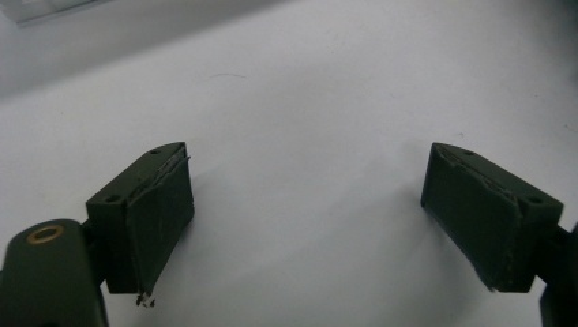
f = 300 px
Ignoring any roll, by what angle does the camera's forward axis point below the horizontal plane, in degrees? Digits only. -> 64
